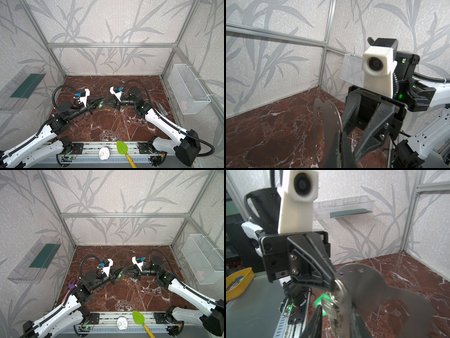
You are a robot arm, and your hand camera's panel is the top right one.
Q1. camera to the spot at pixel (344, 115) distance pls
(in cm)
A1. roughly 13.5 cm

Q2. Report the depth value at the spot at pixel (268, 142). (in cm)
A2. roughly 41.4 cm

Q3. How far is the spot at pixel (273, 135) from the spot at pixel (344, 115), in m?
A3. roughly 0.473 m

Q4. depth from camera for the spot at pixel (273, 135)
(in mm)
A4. roughly 447 mm

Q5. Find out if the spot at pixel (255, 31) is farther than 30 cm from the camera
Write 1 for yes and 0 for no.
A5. 1

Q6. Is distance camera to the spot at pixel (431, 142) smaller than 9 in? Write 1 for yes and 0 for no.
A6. 0

